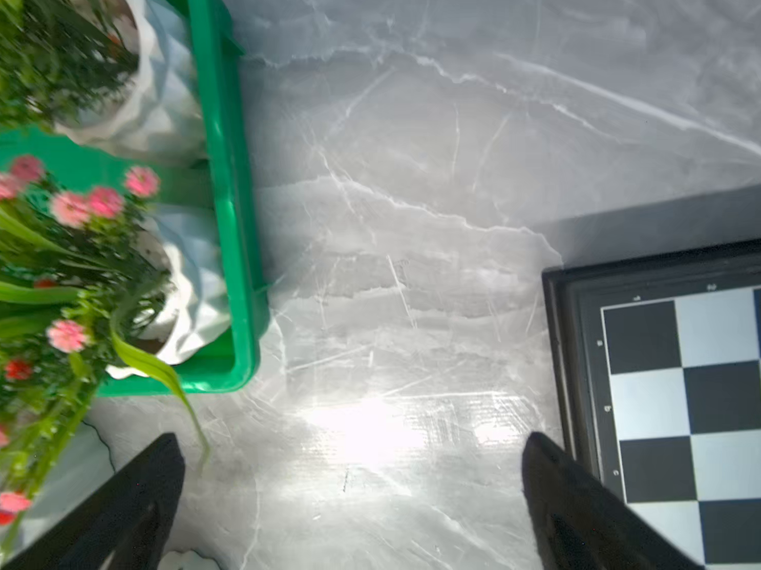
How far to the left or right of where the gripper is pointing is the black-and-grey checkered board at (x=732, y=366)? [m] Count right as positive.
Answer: 0.20
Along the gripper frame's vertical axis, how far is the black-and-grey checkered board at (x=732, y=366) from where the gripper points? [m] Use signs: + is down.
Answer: 0.04
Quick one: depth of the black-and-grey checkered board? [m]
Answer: 0.18
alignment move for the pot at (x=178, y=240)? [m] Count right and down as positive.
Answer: [-0.09, -0.01]
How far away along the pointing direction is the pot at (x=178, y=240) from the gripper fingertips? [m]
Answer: 0.10
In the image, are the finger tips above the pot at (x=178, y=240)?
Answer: no
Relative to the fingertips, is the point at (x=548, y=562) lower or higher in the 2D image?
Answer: lower
